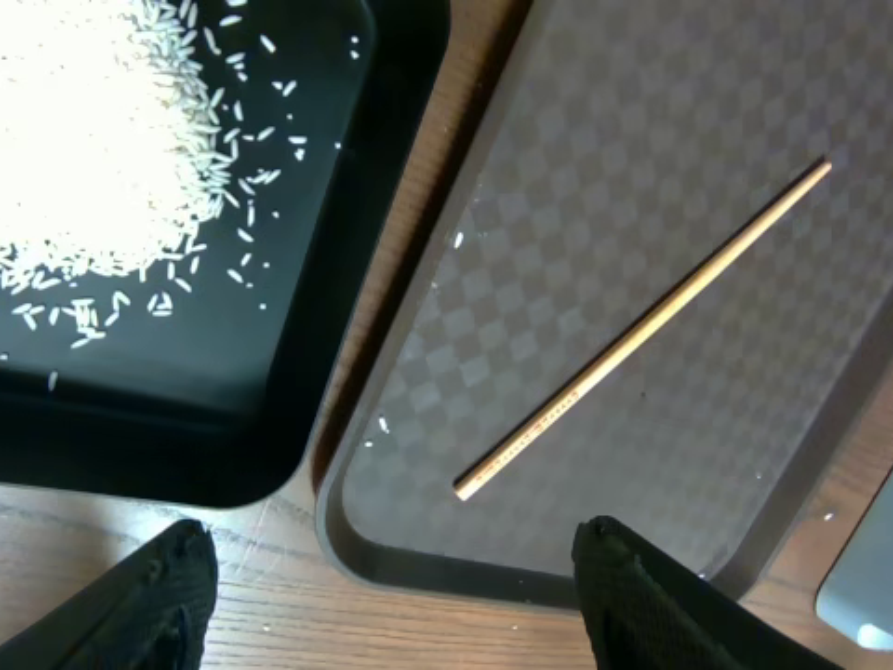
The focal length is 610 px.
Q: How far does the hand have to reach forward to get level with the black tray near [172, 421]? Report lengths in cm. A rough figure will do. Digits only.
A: 12
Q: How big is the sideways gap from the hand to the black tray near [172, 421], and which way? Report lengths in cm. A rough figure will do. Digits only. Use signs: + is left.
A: 8
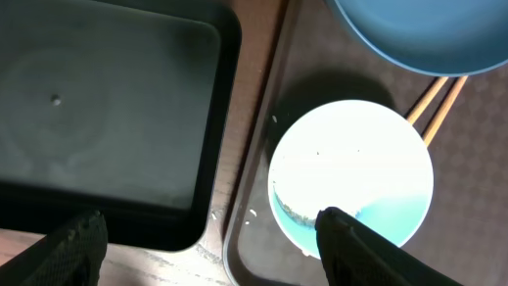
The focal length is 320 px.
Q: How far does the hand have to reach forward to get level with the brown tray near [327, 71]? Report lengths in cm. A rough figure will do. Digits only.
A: 19
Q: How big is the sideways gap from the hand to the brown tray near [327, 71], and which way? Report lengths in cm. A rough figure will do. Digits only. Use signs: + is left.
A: -10
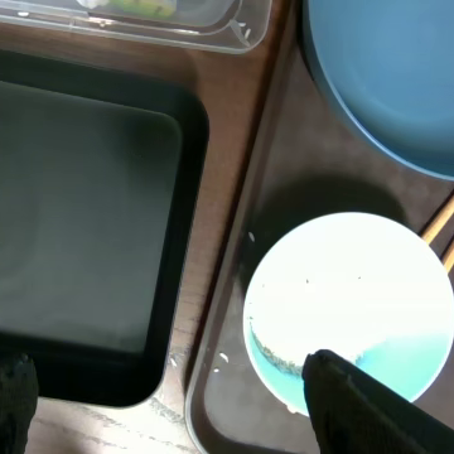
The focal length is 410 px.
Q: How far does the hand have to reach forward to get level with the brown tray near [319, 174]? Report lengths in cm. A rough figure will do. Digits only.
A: 19
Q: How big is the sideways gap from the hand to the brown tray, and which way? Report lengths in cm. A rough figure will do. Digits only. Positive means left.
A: -10
